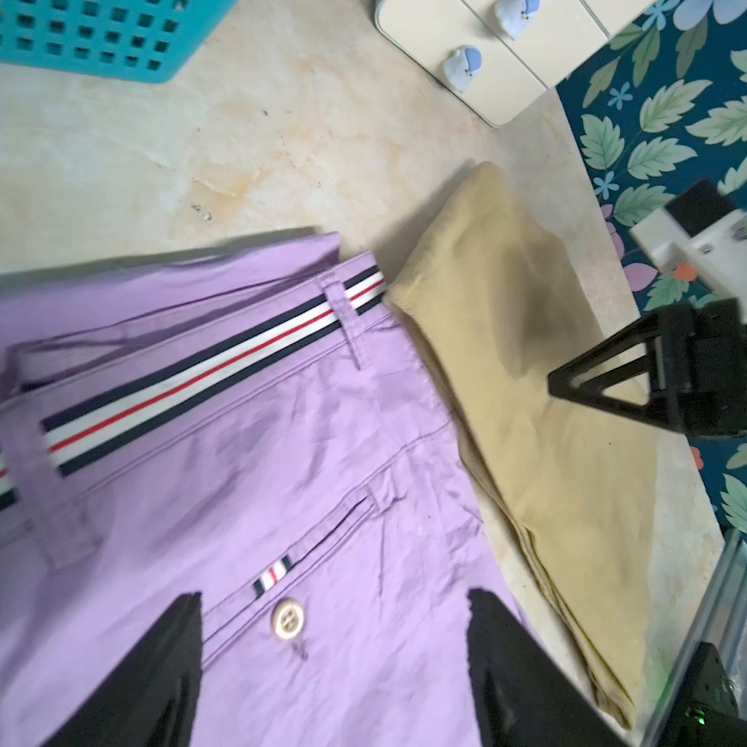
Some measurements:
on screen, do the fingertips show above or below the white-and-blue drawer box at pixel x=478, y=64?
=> below
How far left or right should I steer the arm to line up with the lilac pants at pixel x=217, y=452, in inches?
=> 2.2 to the left
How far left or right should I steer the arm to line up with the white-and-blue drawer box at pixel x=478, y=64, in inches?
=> 4.5 to the right
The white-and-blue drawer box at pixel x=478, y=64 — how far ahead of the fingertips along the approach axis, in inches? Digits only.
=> 14.9
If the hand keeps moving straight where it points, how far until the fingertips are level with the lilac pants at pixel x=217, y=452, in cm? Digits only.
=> 8.1
